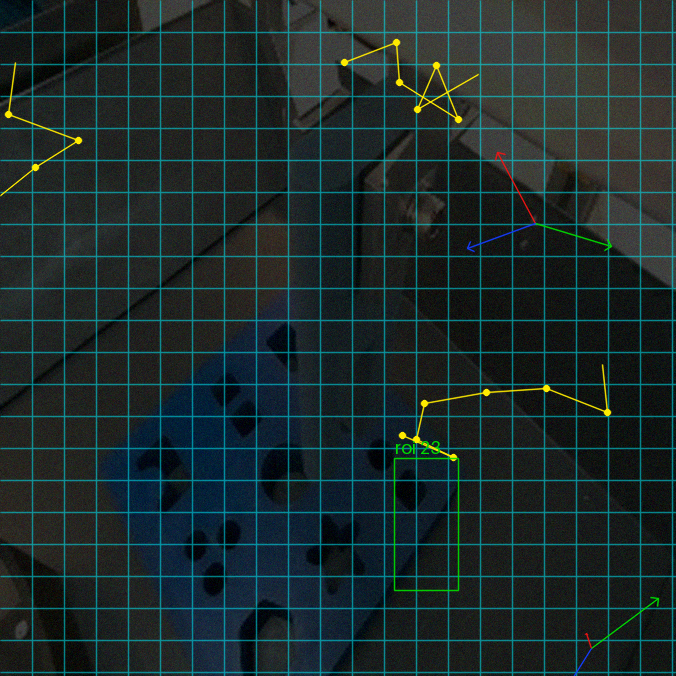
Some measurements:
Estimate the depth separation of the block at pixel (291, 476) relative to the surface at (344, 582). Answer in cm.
Approximately 8.2 cm.
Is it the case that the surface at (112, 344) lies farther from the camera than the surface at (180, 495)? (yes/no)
Yes.
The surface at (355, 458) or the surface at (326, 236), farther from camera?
The surface at (355, 458).
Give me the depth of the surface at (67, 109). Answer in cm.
Approximately 45.8 cm.
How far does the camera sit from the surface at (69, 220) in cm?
Approximately 46.1 cm.
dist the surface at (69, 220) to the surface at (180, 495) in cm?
Approximately 27.2 cm.
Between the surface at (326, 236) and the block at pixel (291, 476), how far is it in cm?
Approximately 30.1 cm.
